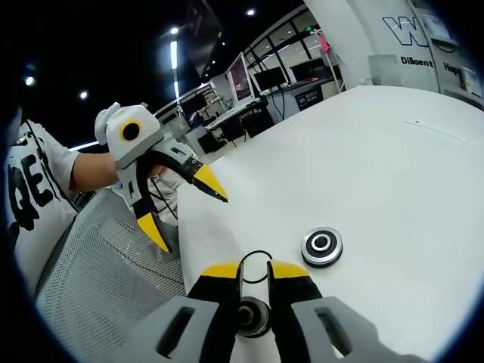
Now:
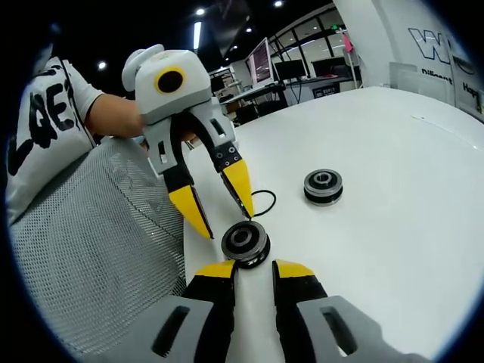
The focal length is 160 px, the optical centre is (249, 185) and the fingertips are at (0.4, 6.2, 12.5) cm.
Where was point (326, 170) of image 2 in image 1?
[323, 229]
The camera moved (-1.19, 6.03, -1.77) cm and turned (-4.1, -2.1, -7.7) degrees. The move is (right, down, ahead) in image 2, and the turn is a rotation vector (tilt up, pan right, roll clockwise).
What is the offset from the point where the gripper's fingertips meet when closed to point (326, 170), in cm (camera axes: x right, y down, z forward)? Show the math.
Match in image 1: (323, 229)
Lens distortion: too large to triangulate
Depth by eye ≈ 16.4 cm
Right of the camera ≈ 8.6 cm
Down from the camera ≈ -1.7 cm
From the fingertips = (right, down, depth) − fingertips = (8.6, -1.7, 16.4) − (0.4, 6.2, 12.5) = (8.2, -7.9, 3.9) cm
Is that point where the fingertips would close? no
